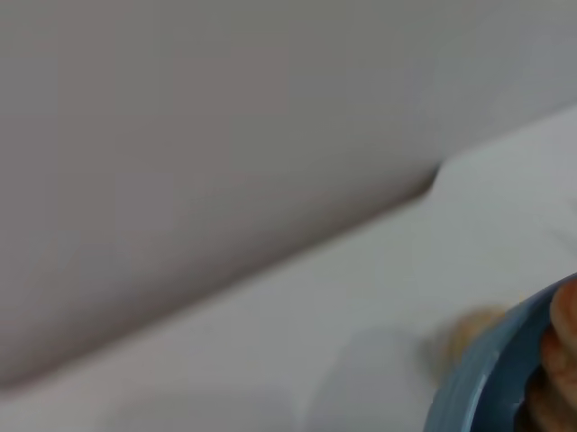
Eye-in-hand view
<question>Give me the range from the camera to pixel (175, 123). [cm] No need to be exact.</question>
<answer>28 cm</answer>
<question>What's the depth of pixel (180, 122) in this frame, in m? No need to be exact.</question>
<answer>0.28 m</answer>
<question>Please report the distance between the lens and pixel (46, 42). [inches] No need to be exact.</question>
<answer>9 in</answer>
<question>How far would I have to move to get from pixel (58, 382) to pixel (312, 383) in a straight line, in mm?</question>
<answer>143 mm</answer>
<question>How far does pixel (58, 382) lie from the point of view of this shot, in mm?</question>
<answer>308 mm</answer>
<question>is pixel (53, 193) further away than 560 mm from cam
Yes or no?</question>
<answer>no</answer>
